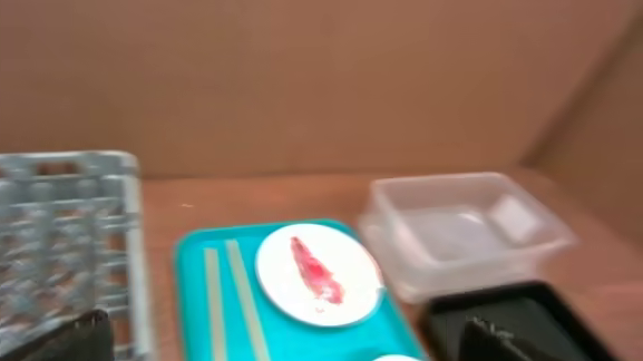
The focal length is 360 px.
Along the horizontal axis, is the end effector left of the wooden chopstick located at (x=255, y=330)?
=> no
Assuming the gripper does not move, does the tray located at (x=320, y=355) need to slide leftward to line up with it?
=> yes
